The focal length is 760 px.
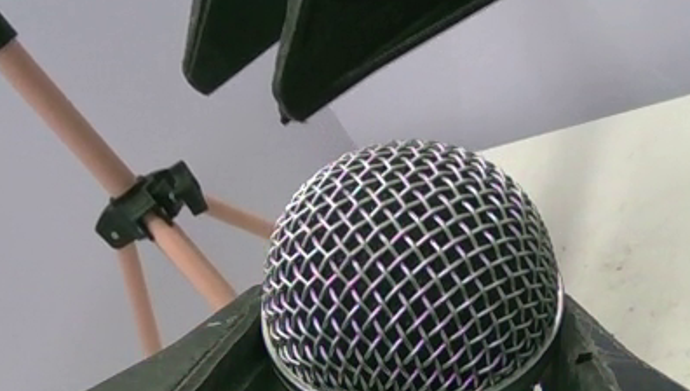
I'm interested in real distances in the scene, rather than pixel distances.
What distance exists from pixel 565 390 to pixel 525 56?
0.850 meters

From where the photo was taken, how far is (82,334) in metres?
0.795

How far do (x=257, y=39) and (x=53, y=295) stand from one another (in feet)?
1.857

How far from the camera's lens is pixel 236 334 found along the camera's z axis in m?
0.115

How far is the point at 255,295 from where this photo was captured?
13.1 cm

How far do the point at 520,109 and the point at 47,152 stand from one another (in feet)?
1.798

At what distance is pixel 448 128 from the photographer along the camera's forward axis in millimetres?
1030

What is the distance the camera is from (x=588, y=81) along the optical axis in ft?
2.894

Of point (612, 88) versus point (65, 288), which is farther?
point (612, 88)

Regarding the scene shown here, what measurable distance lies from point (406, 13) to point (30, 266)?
65.1 centimetres

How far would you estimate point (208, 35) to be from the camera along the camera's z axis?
0.954ft

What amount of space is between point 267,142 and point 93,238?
0.278 m

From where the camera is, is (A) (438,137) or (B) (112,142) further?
(A) (438,137)

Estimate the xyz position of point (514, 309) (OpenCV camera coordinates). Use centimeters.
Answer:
(2.4, 1.6, 10.6)

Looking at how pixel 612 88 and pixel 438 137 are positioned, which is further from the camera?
pixel 438 137

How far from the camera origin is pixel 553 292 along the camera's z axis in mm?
115

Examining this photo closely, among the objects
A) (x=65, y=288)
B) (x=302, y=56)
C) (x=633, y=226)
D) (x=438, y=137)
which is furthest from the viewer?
(x=438, y=137)

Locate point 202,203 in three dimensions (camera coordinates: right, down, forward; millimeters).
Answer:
(-87, 5, 489)

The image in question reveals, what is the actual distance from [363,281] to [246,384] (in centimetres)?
2.1

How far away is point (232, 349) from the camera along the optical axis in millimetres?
108

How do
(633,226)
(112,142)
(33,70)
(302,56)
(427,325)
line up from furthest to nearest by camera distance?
1. (112,142)
2. (633,226)
3. (33,70)
4. (302,56)
5. (427,325)

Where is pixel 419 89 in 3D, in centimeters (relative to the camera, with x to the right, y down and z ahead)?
(10.2, -14.1, 101.6)

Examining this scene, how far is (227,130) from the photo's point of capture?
0.974 metres
